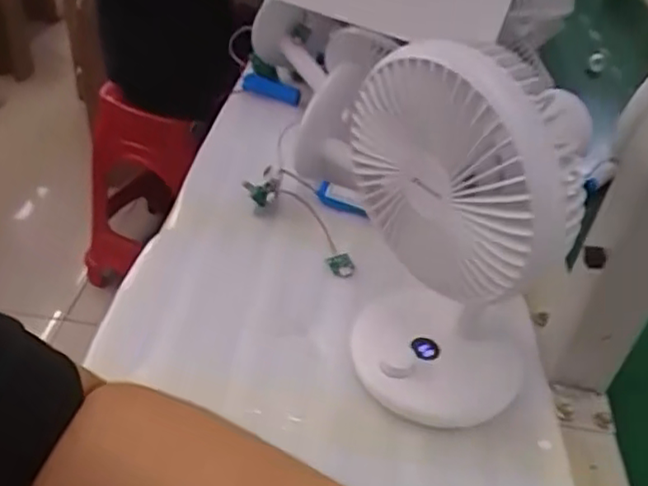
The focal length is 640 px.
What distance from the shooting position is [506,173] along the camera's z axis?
0.860 feet

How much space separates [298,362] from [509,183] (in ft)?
0.758

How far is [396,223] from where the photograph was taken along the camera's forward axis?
1.116ft

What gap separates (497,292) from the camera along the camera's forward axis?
0.303 metres

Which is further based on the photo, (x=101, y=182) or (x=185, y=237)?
(x=101, y=182)

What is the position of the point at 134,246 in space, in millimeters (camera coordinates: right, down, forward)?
(-457, 9, 1548)

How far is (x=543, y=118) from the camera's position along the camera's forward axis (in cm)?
28.5

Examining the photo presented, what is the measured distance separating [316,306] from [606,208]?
0.668 feet

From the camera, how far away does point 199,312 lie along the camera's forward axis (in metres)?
0.509

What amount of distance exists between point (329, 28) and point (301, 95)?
99mm

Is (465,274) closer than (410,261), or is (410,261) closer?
(465,274)

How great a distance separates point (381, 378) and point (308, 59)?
46.0 centimetres

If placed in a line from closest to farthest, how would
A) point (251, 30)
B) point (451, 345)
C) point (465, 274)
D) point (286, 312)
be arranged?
point (465, 274) < point (451, 345) < point (286, 312) < point (251, 30)

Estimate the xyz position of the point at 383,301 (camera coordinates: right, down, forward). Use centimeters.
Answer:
(4.2, 4.1, 44.7)

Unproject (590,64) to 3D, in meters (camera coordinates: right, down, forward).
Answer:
(0.342, -0.229, 0.822)

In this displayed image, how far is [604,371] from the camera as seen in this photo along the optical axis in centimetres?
41.8

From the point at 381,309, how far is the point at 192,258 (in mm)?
176

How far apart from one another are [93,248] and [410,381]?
1.381 m

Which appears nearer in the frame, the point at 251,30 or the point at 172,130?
the point at 251,30

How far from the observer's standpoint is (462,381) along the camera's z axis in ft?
1.323

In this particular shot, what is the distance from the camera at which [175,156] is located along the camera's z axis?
1332 mm

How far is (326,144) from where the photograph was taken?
0.570 m

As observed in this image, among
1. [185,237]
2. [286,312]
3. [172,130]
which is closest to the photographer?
[286,312]
